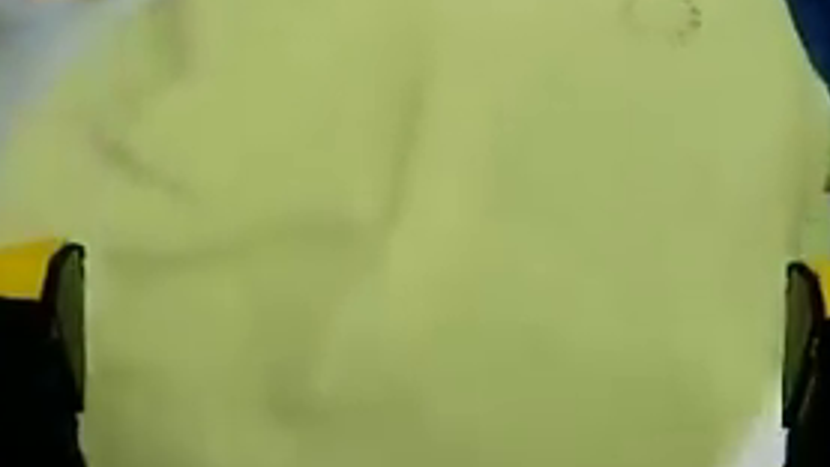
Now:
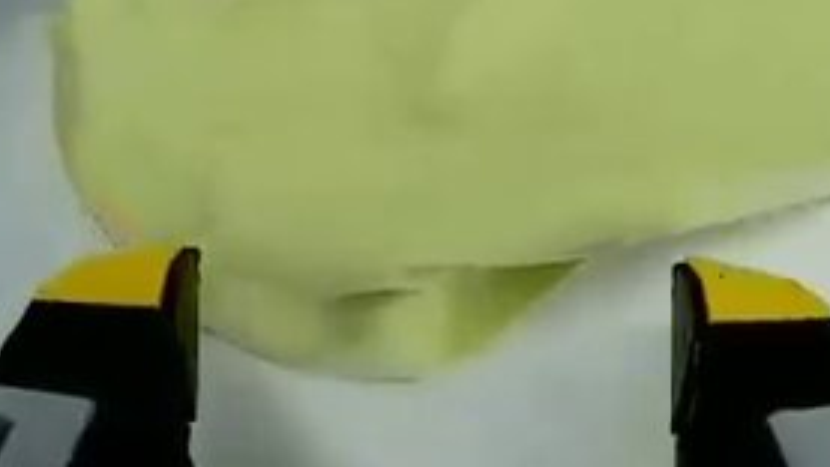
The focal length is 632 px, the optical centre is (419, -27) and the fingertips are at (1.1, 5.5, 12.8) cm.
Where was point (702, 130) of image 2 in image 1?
[565, 453]
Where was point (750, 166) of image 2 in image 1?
out of view
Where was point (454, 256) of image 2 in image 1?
out of view
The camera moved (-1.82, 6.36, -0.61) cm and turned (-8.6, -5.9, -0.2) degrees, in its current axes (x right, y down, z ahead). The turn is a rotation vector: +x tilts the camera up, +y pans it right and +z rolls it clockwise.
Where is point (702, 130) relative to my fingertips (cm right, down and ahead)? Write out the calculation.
In image 1: (565, 453)
Lens distortion: too large to triangulate
Depth by eye ≈ 14.4 cm
Right of the camera ≈ 7.1 cm
Down from the camera ≈ 4.0 cm
Offset = (right, down, depth) - fingertips = (7.1, 4.0, 14.4) - (1.1, 5.5, 12.8) = (6.0, -1.5, 1.6) cm
Would the fingertips close on that exact spot? no
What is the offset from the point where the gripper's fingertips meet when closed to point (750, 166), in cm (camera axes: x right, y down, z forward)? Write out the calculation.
In image 1: out of view, so can't triangulate
Depth by eye ≈ 13.4 cm
Right of the camera ≈ 8.1 cm
Down from the camera ≈ 4.7 cm
Offset = (right, down, depth) - fingertips = (8.1, 4.7, 13.4) - (1.1, 5.5, 12.8) = (7.0, -0.8, 0.6) cm
Would the fingertips close on that exact spot? no
